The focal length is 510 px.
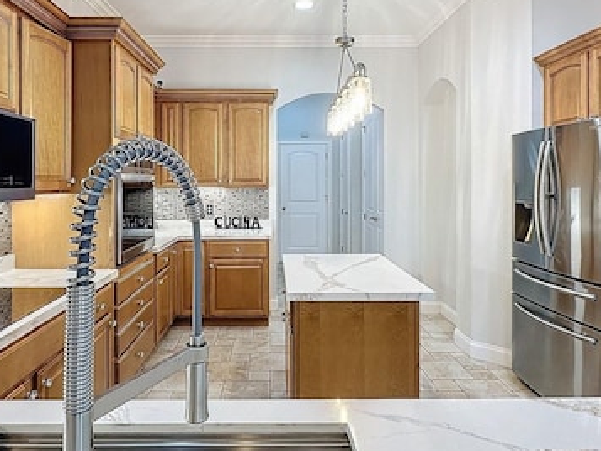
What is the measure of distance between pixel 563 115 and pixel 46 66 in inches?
130

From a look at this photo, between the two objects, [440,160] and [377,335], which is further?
[440,160]

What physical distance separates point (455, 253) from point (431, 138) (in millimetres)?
1209

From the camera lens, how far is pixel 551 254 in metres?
3.13

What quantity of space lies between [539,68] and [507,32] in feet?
1.22

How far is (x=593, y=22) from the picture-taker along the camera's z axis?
12.3 feet

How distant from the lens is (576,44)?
327 cm

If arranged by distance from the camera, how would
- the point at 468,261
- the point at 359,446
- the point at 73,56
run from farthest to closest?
the point at 468,261 → the point at 73,56 → the point at 359,446

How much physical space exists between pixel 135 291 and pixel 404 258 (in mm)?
2974

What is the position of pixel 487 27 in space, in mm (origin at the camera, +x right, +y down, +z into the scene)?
(1444, -1549, 3953)

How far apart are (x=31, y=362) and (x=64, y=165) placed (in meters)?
1.35

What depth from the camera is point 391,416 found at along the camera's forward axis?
1.07 meters

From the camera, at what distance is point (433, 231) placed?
531 centimetres

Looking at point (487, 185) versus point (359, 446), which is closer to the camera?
point (359, 446)

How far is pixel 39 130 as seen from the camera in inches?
105

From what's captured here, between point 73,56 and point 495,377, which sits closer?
point 73,56

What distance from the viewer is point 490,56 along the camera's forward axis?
13.0 feet

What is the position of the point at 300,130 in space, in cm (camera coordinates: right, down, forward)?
(-2, -152, 797)

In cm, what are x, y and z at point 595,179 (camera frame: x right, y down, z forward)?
(155, -26, 280)

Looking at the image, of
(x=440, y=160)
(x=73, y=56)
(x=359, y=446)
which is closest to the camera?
(x=359, y=446)

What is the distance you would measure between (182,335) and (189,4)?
2.94 meters

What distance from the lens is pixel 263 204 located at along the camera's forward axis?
5.49 m

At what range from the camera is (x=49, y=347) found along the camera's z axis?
2168 mm
